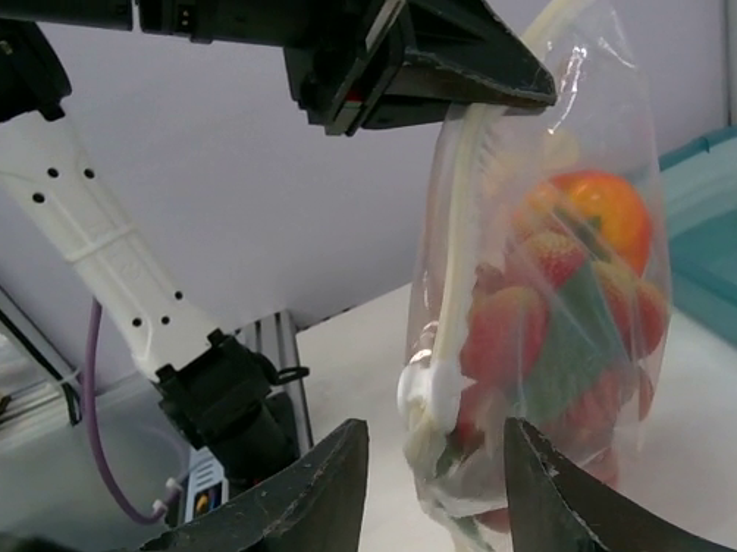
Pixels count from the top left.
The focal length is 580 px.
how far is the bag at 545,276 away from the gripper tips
9.3 cm.
